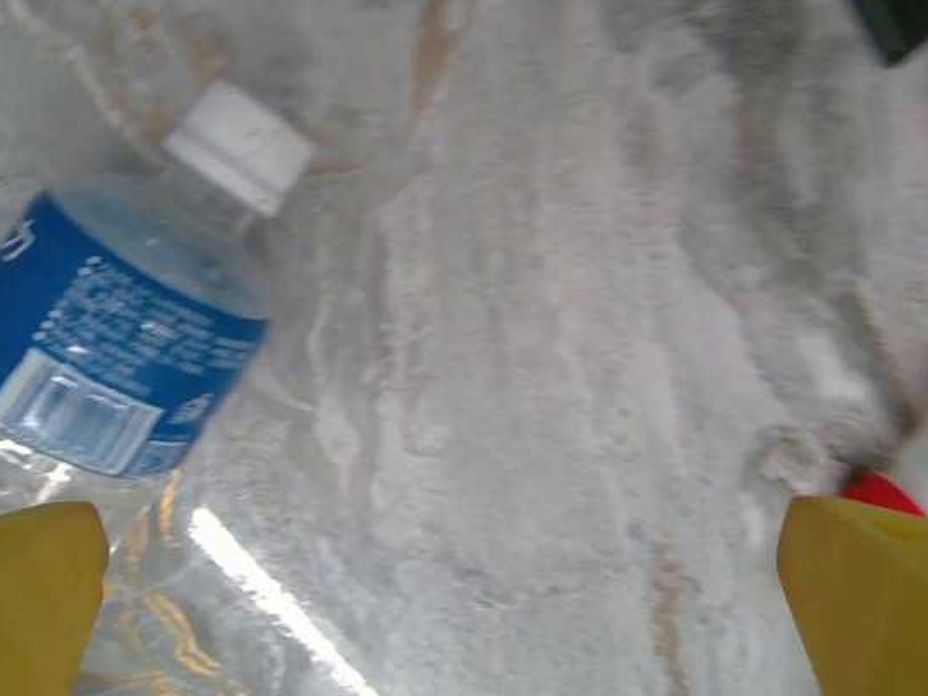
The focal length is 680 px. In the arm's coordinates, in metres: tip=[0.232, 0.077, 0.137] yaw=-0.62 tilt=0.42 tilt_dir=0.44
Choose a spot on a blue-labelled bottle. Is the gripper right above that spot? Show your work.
Blue-labelled bottle: pixel (112, 335)
Going straight down, the gripper lands at: (356, 364)
Gap right in the picture ≈ -0.057 m
Gap up in the picture ≈ 0.021 m
Picture right, in the arm's axes = (cos(yaw), sin(yaw)) = (cos(-0.62), sin(-0.62)) = (0.814, -0.581)
Picture up, in the arm's axes = (-sin(yaw), cos(yaw)) = (0.581, 0.814)
Move = gap right × picture right + gap up × picture up = -0.057 × (0.814, -0.581) + 0.021 × (0.581, 0.814) = (-0.034, 0.050) m
Target = tip + move = (0.232, 0.077) + (-0.034, 0.050) = (0.198, 0.127) m
Distance to move = √((-0.034)² + 0.050²) = 0.060 m
Lined up (within 0.02 m)? 0.060 ≥ 0.02, so no
